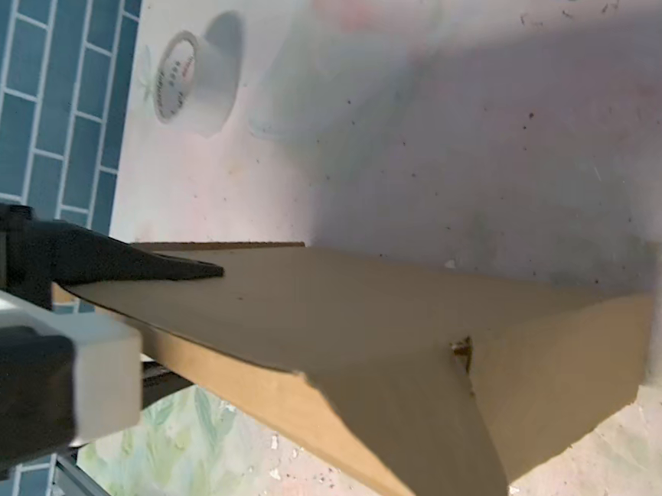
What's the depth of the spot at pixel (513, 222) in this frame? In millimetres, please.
319mm
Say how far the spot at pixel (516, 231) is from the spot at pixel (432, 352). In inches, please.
7.8in
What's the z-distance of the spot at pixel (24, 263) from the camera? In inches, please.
8.8in
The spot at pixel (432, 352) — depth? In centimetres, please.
14.3cm
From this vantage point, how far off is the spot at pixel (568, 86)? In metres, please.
0.304m
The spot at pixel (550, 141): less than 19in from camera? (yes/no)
Yes
